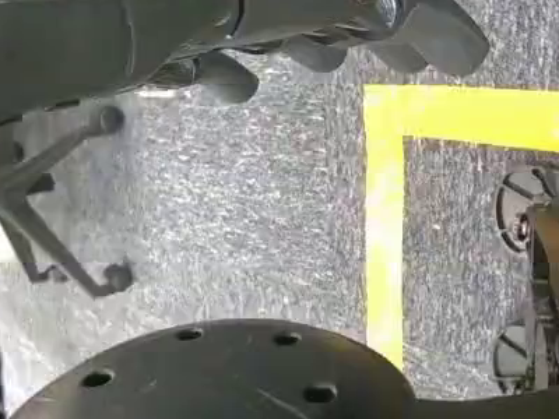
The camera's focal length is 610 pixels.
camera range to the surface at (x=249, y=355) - 18.0 centimetres
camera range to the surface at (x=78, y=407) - 16.4 centimetres
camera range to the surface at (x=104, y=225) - 149.7 centimetres
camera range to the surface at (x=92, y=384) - 17.9 centimetres
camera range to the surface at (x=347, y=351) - 18.1 centimetres
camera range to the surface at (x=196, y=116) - 110.9 centimetres
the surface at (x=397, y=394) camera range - 16.4 centimetres
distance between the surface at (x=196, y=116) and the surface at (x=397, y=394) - 98.7 centimetres
